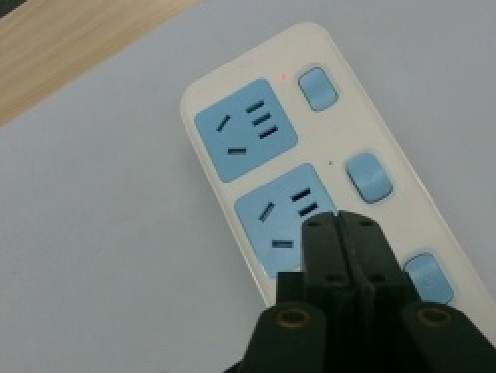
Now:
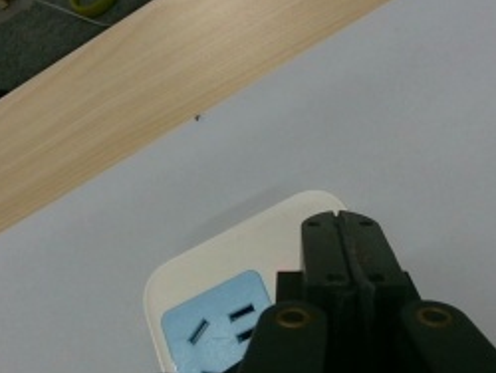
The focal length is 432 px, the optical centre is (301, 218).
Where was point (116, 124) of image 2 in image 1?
[132, 17]
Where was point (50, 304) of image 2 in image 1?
[93, 147]
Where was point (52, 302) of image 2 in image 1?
[95, 146]
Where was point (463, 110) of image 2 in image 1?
out of view
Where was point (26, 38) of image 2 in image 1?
out of view
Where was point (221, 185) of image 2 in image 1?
[229, 46]
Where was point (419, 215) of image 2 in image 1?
[383, 54]
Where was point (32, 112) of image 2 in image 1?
[54, 12]
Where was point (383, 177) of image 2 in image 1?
[356, 30]
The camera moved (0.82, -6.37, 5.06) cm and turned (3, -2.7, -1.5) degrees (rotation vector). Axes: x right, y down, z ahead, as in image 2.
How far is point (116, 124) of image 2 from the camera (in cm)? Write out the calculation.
Same point in image 1: (132, 17)
Lens distortion: small
With the camera's turn undone = (132, 17) rotated by (-3, 2.7, 1.5) degrees = (163, 43)
Parallax in y = 43 - 124 = -81 px
Pixels from centre = 43 - 218 = -175 px
Depth = (focal length * move down - pixels from centre * move ahead) / parallax = (432 * (-6.37) - (-175) * 5.06) / (-81) = (-2751.84 - (-885.5)) / (-81) = -1866.34 / (-81) = 23.0 cm
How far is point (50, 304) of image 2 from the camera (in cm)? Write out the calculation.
Same point in image 1: (93, 147)
Lens distortion: small
With the camera's turn undone = (93, 147) rotated by (-3, 2.7, 1.5) degrees = (121, 166)
Parallax in y = 166 - 304 = -138 px
Pixels from centre = 166 - 218 = -52 px
Depth = (focal length * move down - pixels from centre * move ahead) / parallax = (432 * (-6.37) - (-52) * 5.06) / (-138) = (-2751.84 - (-263.12)) / (-138) = -2488.72 / (-138) = 18.0 cm
